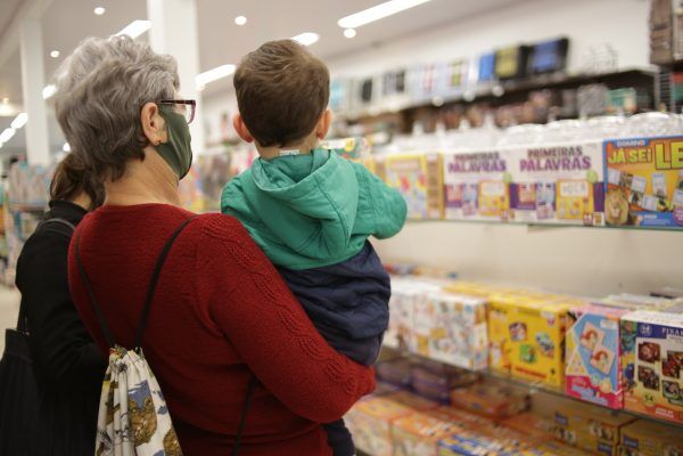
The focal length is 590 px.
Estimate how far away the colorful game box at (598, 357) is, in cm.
171.3
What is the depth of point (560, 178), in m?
1.825
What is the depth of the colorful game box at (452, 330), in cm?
214.6
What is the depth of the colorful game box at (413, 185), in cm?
226.4
